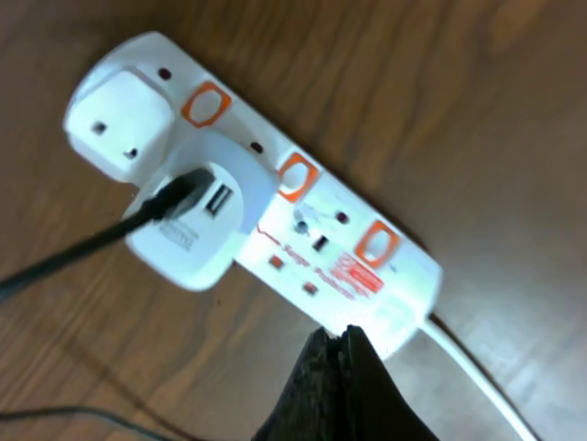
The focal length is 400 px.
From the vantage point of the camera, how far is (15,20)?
0.214m

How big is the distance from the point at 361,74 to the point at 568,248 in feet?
0.490

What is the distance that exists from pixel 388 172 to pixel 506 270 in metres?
0.089

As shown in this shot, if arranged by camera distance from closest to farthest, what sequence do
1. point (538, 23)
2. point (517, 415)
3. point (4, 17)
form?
point (538, 23) → point (4, 17) → point (517, 415)

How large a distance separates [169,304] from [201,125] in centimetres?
11.1

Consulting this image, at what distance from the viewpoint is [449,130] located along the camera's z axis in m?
0.202

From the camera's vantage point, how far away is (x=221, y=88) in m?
0.193

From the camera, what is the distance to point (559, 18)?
0.185 meters

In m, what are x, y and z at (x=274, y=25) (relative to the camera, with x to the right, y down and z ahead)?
(-0.009, -0.099, 0.201)

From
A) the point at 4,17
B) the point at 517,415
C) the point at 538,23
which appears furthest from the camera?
the point at 517,415

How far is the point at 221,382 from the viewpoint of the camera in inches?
9.88

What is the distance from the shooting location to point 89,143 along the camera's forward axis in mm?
193

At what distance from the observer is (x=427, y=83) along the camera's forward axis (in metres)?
0.199

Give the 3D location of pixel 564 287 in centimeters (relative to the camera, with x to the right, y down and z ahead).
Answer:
(15.5, 3.8, 21.4)

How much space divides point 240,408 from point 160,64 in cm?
20.4

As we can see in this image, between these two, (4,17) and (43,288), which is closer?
(4,17)

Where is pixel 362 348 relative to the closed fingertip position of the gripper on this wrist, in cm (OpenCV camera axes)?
(0.6, -0.9, -1.7)

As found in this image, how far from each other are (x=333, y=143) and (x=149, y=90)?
92 mm

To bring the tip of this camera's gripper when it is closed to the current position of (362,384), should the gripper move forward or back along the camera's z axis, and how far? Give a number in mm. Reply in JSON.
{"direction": "back", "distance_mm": 29}

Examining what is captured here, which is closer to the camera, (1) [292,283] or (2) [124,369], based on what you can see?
(1) [292,283]

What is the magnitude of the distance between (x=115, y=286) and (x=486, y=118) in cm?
22.9

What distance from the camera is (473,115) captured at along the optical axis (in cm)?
19.9

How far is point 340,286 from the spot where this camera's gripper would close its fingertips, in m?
0.107

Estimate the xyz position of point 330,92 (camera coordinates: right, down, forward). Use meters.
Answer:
(0.020, -0.067, 0.205)

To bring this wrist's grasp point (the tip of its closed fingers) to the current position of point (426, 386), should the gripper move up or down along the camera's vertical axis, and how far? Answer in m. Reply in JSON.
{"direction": "down", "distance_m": 0.067}

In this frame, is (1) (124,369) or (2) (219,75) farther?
(1) (124,369)

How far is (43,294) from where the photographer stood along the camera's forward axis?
9.80 inches
